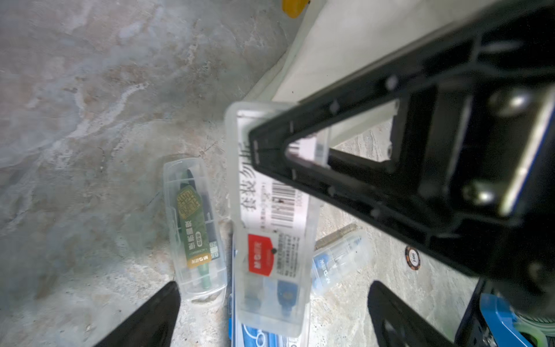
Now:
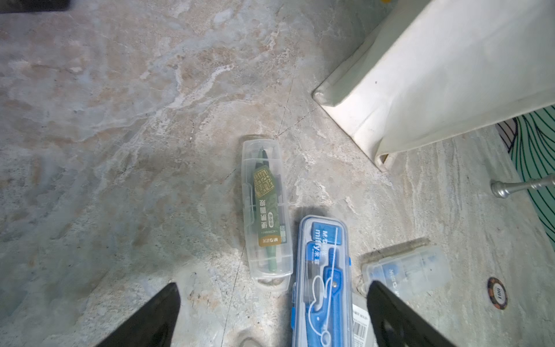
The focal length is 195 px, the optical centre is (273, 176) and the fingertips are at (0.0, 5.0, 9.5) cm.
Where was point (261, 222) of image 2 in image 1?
[189, 243]
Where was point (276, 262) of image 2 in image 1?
[209, 279]
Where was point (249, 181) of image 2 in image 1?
[172, 204]
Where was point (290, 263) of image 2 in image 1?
[225, 276]
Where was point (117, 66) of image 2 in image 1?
out of view
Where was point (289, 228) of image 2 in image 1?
[221, 242]
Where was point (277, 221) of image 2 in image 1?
[205, 239]
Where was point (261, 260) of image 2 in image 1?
[194, 280]
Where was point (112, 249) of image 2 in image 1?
[7, 310]
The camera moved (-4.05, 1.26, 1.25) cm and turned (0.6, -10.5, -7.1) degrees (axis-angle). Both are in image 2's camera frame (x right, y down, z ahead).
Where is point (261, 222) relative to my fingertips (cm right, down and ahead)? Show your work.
Match in image 1: (189, 243)
Lens distortion: small
Corrected for the turn = (189, 243) rotated by (-0.6, 10.5, 7.1) degrees = (221, 233)
Disparity in x = 221 - 261 = -40 px
Pixels from centre = 221 - 273 = -52 px
Depth = (focal length * move right - pixels from centre * move ahead) / disparity = (195 * (-4.05) - (-52) * 1.25) / (-40) = (-789.75 - (-65)) / (-40) = -724.75 / (-40) = 18.1 cm
Right of the camera: about -1.1 cm
Down from the camera: about 3.9 cm
Offset = (right, down, depth) - fingertips = (-1.1, 3.9, 18.1) - (0.0, 5.0, 9.5) = (-1.1, -1.1, 8.6) cm
Between the fingers? no
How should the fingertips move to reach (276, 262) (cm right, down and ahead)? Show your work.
Match in image 1: (209, 279)
Lens distortion: small
Corrected for the turn = (209, 279) rotated by (-0.6, 10.5, 7.1) degrees = (235, 271)
Disparity in x = 235 - 276 = -41 px
Pixels from centre = 235 - 273 = -38 px
Depth = (focal length * move right - pixels from centre * move ahead) / disparity = (195 * (-4.05) - (-38) * 1.25) / (-41) = (-789.75 - (-47.5)) / (-41) = -742.25 / (-41) = 18.1 cm
Right of the camera: about 0.2 cm
Down from the camera: about 7.4 cm
Offset = (right, down, depth) - fingertips = (0.2, 7.4, 18.1) - (0.0, 5.0, 9.5) = (0.2, 2.4, 8.6) cm
Between the fingers? no
